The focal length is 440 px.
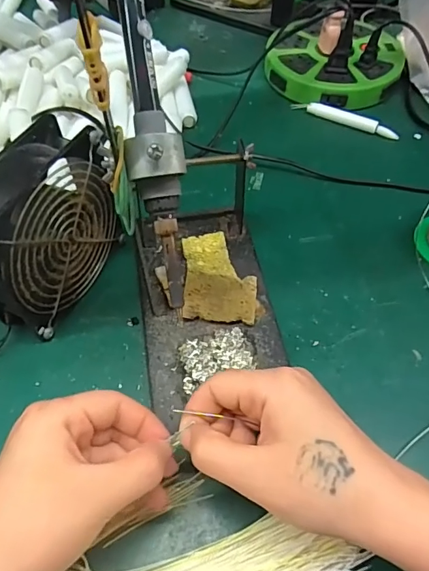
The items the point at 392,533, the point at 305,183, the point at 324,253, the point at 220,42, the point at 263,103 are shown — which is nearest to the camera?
the point at 392,533

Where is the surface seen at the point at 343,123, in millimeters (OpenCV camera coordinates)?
(141, -178, 477)

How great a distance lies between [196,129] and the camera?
477 mm

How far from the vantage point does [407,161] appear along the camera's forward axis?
1.451ft

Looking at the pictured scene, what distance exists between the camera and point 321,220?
0.404m

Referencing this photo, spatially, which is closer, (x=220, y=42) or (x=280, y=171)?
(x=280, y=171)

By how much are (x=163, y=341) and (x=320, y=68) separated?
1.178ft

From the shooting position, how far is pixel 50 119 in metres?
0.302

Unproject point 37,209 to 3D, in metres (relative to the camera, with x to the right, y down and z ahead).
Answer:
(-0.109, -0.047, 0.271)

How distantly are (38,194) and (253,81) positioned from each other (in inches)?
13.19

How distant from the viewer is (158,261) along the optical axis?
365 millimetres

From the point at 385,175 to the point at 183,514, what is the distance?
0.354 meters

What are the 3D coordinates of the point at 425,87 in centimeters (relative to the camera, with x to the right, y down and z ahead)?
(23.0, -21.6, 47.6)

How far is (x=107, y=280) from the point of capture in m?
0.367

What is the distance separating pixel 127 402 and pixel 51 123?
0.647ft

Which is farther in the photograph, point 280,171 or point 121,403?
point 280,171

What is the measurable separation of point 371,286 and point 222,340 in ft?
0.455

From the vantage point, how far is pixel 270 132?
18.69 inches

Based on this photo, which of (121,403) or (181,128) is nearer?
(121,403)

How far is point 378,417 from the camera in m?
0.302

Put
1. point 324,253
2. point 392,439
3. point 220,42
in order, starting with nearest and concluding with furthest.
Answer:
point 392,439
point 324,253
point 220,42

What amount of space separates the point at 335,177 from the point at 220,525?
1.071 feet

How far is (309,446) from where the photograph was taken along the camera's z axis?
7.96 inches
